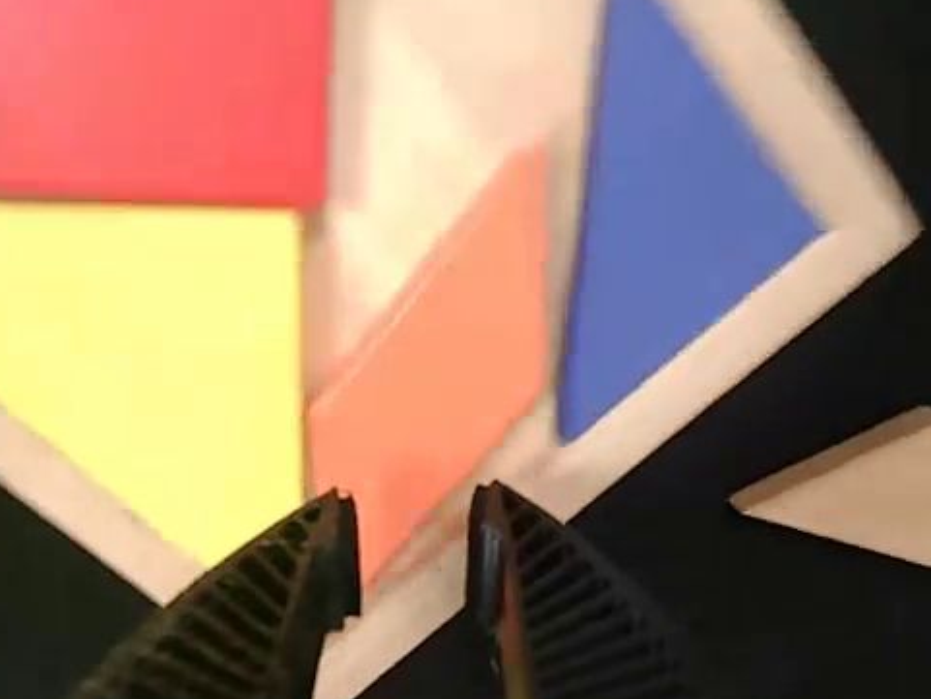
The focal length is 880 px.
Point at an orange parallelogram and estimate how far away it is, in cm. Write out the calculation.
Position in the image: (444, 366)
Endpoints: (386, 313), (516, 420)
Apparent size = √((516 - 386)² + (420 - 313)²) = 168 px
Actual size ≈ 2.7 cm
Depth = focal length × actual size / apparent size = 880 × 2.7 / 168 = 14.1 cm
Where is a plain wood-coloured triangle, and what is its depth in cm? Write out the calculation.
Position in the image: (889, 504)
Endpoints: (867, 548), (906, 412)
Apparent size = √((906 - 867)² + (548 - 412)²) = 141 px
Actual size ≈ 2.4 cm
Depth = focal length × actual size / apparent size = 880 × 2.4 / 141 = 15.0 cm
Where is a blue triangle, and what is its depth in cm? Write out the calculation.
Position in the image: (676, 206)
Endpoints: (585, 194), (819, 222)
Apparent size = √((819 - 585)² + (222 - 194)²) = 236 px
Actual size ≈ 3.6 cm
Depth = focal length × actual size / apparent size = 880 × 3.6 / 236 = 13.4 cm
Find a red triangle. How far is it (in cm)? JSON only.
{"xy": [111, 78], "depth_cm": 11.9}
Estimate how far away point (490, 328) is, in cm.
13.5
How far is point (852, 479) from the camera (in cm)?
14.4
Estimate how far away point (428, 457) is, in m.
0.141
